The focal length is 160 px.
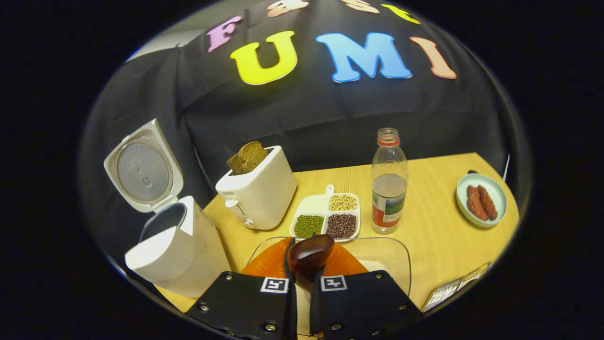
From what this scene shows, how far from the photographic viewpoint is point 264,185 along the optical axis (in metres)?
0.35

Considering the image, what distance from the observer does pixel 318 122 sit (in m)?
0.63

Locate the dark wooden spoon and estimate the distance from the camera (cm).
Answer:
(310,252), 8.6 cm

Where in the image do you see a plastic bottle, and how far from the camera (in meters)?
(389,184), 0.200 meters

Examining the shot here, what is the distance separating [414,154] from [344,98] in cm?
44.1

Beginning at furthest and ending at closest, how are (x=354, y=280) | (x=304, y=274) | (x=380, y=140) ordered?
(x=380, y=140)
(x=304, y=274)
(x=354, y=280)

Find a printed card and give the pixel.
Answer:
[450,293]

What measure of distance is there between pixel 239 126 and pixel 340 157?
20.74 inches

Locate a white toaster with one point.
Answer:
(258, 196)

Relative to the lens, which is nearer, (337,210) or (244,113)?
(337,210)

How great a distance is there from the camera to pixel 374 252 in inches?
9.34

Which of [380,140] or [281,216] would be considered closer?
[380,140]

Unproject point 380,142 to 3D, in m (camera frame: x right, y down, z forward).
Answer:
(0.105, -0.048, 0.183)

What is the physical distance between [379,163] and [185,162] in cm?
94.1

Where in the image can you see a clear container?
(401, 257)

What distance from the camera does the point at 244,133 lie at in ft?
2.29

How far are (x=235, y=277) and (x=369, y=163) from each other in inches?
28.30

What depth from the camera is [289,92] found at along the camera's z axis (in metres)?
0.58

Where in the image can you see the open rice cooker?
(177,250)

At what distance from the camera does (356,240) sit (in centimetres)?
27.3

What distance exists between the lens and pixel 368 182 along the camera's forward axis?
45.5cm

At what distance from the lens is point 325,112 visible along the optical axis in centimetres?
59.9

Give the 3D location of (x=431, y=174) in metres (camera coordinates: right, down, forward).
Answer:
(0.427, 0.005, 0.371)
